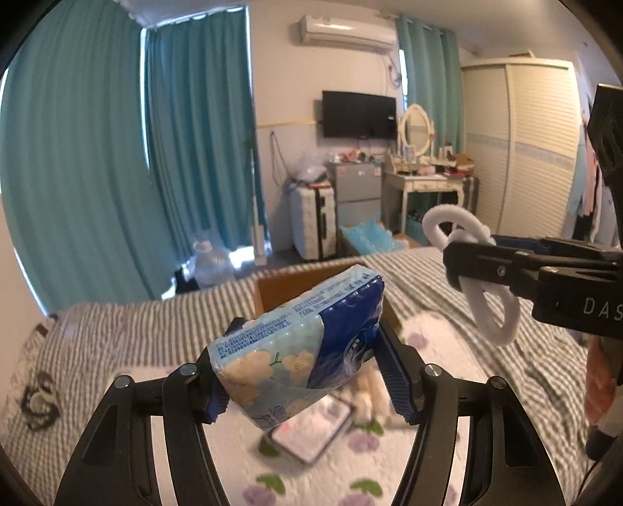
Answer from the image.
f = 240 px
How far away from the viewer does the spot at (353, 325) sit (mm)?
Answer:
84 mm
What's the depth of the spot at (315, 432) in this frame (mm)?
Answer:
256 mm
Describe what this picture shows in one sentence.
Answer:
A black two-jawed gripper holds a blue and white soft plastic package above a bed with striped bedding, in a bedroom with teal curtains, a wall-mounted screen, a dressing table and a white wardrobe.
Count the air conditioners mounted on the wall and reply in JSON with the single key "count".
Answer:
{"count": 1}
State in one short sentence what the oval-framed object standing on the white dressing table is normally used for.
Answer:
It is a mirror, used for looking at one's reflection while grooming or putting on makeup.
